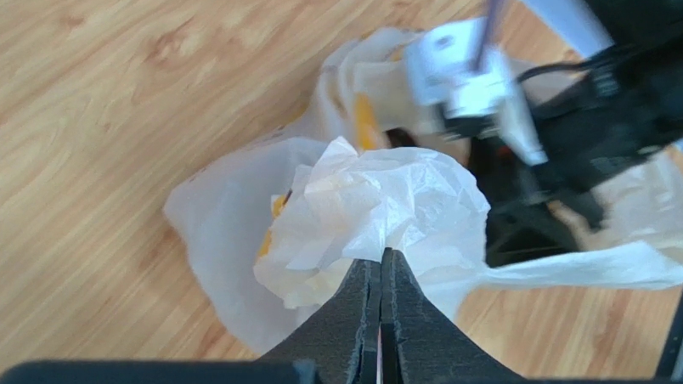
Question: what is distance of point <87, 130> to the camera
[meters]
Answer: about 0.430 m

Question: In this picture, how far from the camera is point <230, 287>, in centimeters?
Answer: about 35.5 cm

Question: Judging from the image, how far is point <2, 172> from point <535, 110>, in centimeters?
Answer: about 36.0 cm

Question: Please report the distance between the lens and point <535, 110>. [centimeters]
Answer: about 29.6 cm

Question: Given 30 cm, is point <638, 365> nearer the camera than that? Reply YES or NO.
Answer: NO

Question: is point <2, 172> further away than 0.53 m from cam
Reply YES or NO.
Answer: NO

